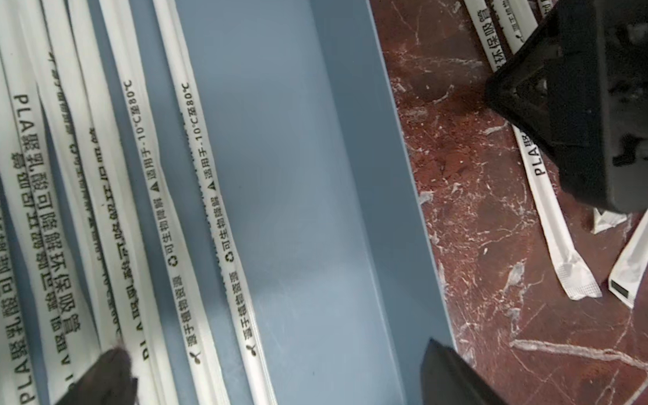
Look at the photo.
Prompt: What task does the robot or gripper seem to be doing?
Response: Sorting wrapped straws into a box

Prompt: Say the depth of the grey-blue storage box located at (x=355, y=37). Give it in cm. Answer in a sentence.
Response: The camera is 17.0 centimetres from the grey-blue storage box located at (x=355, y=37).

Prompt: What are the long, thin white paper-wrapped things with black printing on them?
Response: Wrapped drinking straws

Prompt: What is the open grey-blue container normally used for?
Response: It is used for holding and storing small items.

